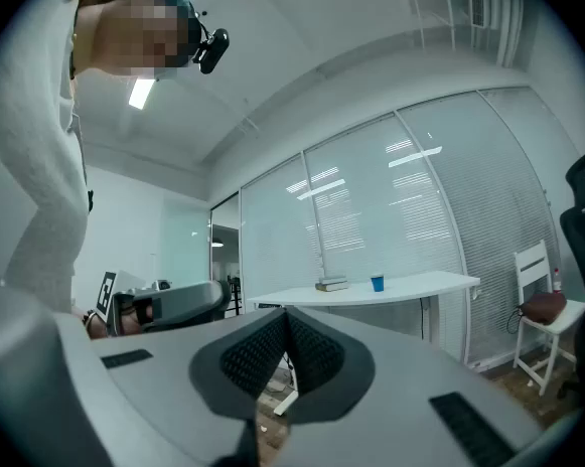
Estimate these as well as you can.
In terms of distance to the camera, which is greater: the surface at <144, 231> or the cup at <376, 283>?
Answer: the surface at <144, 231>
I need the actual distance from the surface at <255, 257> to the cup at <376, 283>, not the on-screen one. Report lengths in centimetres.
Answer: 142 centimeters
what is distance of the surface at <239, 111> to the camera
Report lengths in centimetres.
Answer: 186 centimeters
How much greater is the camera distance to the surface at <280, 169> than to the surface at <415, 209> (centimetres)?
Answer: 85 centimeters
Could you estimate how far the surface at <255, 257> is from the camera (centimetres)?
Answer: 181 centimeters
